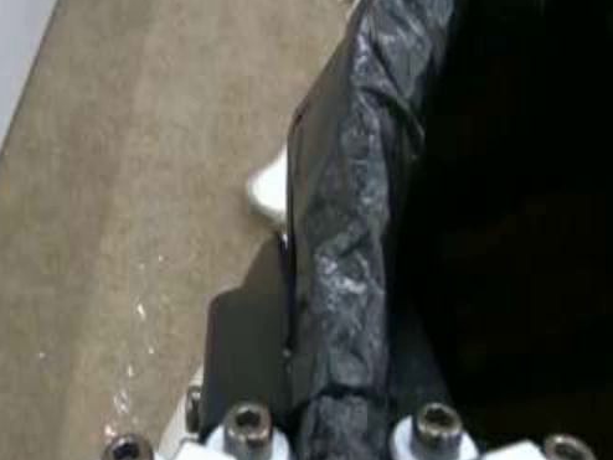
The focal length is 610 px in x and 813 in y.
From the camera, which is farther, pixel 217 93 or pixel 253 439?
pixel 217 93

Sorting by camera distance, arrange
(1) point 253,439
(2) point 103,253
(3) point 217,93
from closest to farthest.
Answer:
1. (1) point 253,439
2. (2) point 103,253
3. (3) point 217,93

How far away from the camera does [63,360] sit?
570mm

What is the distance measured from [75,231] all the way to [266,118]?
276mm

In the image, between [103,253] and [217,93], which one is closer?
[103,253]

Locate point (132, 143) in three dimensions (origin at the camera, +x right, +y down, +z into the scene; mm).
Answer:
(-219, -81, 748)

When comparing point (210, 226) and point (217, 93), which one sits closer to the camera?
point (210, 226)

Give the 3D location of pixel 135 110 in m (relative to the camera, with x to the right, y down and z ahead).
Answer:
(-0.224, -0.116, 0.784)

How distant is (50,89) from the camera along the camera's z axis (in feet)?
2.569

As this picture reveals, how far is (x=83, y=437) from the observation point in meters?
0.530

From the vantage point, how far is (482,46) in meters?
0.143

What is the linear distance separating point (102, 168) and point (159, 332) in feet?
0.667

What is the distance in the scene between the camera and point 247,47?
0.891 m

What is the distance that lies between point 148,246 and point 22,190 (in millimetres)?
162

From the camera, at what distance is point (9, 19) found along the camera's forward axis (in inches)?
27.89

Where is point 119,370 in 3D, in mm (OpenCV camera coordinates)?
(-183, 103, 573)

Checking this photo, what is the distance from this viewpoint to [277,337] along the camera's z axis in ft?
0.363

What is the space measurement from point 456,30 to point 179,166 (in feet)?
2.083

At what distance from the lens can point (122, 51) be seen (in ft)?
2.787

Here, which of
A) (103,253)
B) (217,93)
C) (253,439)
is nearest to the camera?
(253,439)

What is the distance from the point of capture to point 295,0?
97.3cm

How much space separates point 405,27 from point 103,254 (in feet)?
1.909

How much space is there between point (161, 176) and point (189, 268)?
11.6 cm
